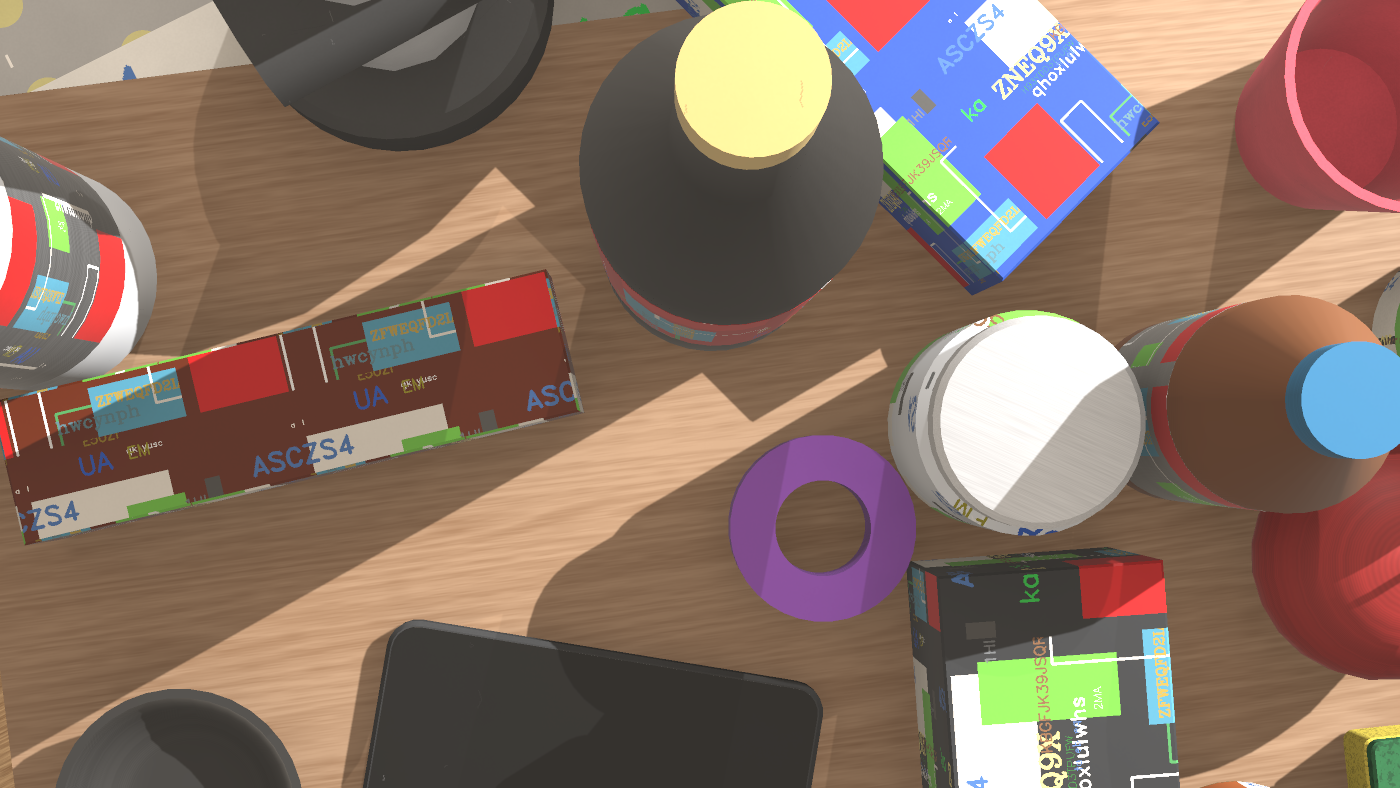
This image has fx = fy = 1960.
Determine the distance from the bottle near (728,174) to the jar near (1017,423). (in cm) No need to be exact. 20 cm
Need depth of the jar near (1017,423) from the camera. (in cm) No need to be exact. 58 cm
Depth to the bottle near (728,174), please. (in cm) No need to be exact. 40 cm
